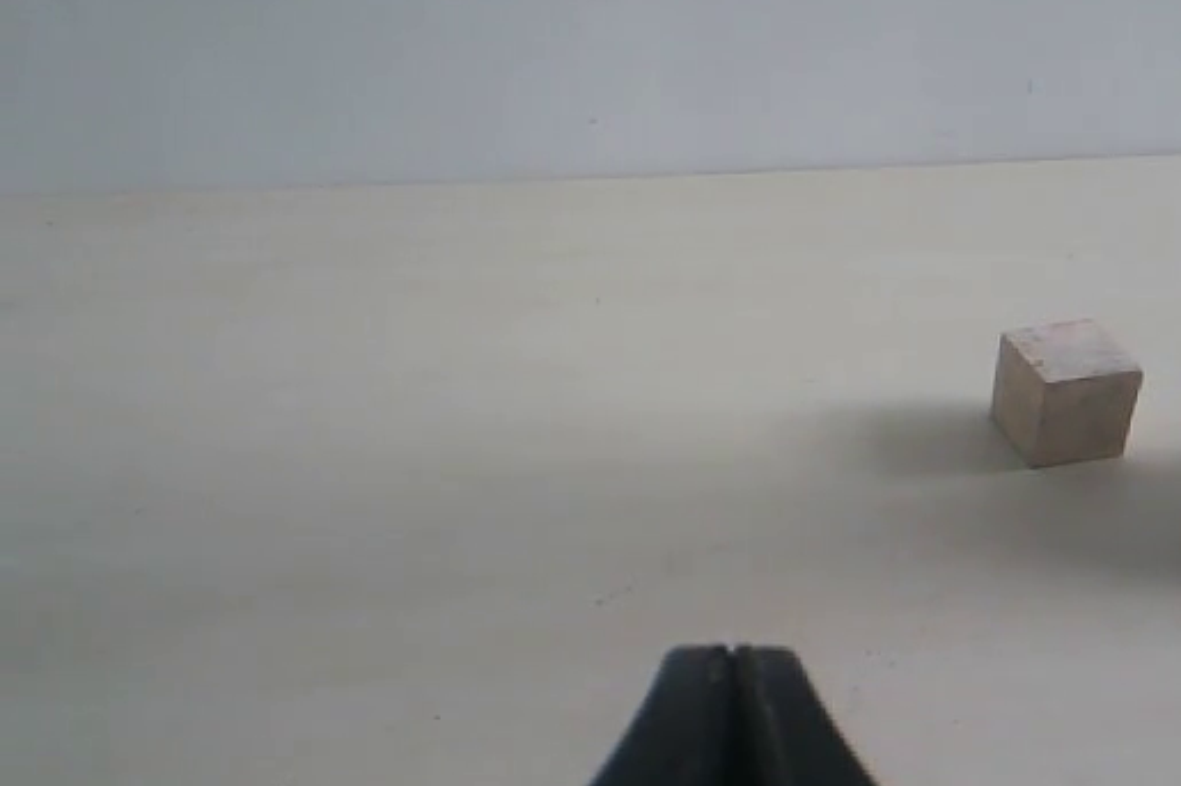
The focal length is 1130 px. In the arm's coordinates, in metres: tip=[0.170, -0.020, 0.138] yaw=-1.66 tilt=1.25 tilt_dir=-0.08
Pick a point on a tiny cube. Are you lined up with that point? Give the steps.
Tiny cube: pixel (1067, 386)
Going straight down, the gripper lands: below the picture
Error right in the picture ≈ 0.119 m
Error up in the picture ≈ 0.261 m
Picture right, in the arm's axes = (cos(yaw), sin(yaw)) = (cos(-1.66), sin(-1.66)) = (-0.089, -0.996)
Picture up, in the arm's axes = (-sin(yaw), cos(yaw)) = (0.996, -0.089)
Move = error right × picture right + error up × picture up = 0.119 × (-0.089, -0.996) + 0.261 × (0.996, -0.089) = (0.249, -0.142) m
Goal = tip + move = (0.170, -0.020) + (0.249, -0.142) = (0.419, -0.162) m
Length of the move = √(0.249² + (-0.142)²) = 0.287 m
Lined up (within 0.02 m)? 0.287 ≥ 0.02, so no
